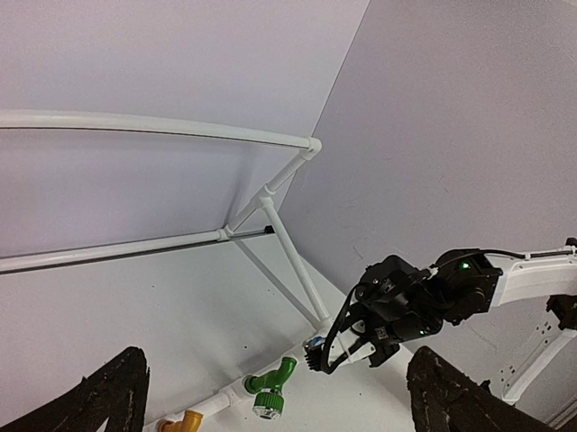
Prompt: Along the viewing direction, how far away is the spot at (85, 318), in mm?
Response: 442 mm.

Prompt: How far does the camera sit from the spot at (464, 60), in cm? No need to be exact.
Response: 58 cm.

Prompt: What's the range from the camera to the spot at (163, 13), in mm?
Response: 441 mm.

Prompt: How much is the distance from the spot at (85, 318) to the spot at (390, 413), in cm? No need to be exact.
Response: 61 cm.

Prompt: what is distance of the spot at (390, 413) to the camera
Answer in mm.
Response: 493 mm.

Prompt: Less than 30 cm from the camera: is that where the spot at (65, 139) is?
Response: No.

